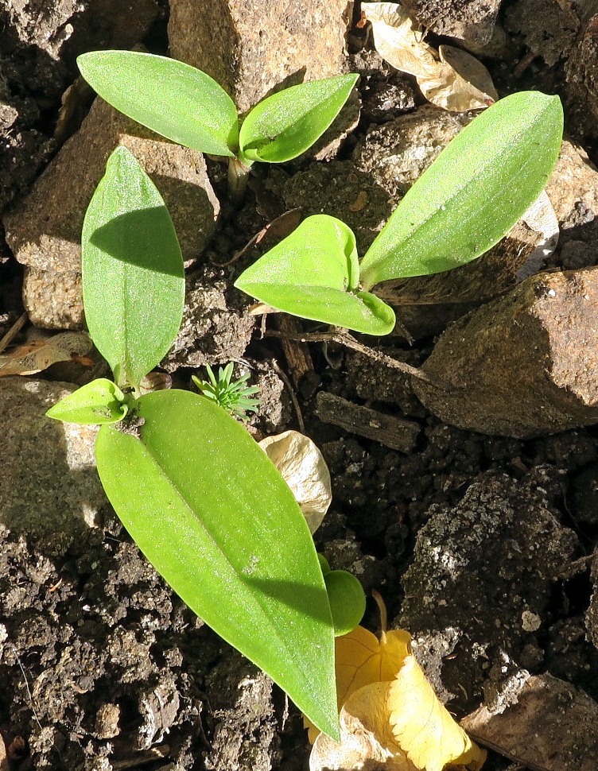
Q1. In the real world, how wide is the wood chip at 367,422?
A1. 0.7 cm

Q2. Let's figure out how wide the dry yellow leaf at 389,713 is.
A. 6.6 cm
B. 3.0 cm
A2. B

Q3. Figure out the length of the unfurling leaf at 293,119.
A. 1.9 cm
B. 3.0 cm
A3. B

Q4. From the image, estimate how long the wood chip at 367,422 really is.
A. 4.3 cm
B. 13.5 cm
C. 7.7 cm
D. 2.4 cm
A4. D

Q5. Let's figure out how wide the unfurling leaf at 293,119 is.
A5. 1.4 cm

